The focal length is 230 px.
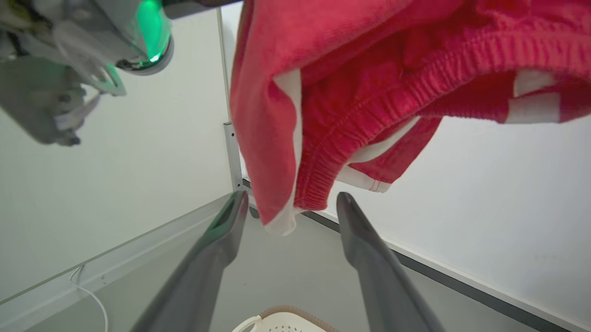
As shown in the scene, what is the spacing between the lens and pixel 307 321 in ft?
1.423

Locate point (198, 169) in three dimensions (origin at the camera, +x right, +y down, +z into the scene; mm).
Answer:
(-332, -49, 782)

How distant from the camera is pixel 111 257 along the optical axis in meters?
0.617

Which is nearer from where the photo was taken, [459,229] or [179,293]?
[179,293]

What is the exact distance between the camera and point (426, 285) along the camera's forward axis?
644 millimetres

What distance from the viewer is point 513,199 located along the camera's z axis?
48.5 cm

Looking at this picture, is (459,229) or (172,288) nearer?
(172,288)

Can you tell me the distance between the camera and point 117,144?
0.566 m

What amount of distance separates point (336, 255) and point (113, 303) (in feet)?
2.081

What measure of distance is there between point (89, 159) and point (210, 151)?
0.342 m

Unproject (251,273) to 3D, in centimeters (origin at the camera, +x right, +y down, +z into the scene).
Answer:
(-14.2, 29.6, 73.8)

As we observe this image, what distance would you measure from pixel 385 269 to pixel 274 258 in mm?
765

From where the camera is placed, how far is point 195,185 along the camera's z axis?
783 mm

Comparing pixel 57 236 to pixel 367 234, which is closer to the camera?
pixel 367 234

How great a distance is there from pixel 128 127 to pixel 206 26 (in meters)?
0.393

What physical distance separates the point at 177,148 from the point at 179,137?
3.5 cm

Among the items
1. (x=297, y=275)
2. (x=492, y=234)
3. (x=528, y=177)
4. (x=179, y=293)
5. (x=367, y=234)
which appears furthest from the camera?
(x=297, y=275)

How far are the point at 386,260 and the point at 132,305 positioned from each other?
652 mm

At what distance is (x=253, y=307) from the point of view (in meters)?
0.630

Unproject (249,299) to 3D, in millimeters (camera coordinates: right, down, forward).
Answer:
(-131, 339, 655)

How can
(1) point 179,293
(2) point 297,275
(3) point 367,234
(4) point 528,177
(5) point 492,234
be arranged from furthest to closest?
1. (2) point 297,275
2. (5) point 492,234
3. (4) point 528,177
4. (3) point 367,234
5. (1) point 179,293

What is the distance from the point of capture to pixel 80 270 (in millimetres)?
557

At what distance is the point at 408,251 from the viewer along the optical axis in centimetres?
70.1
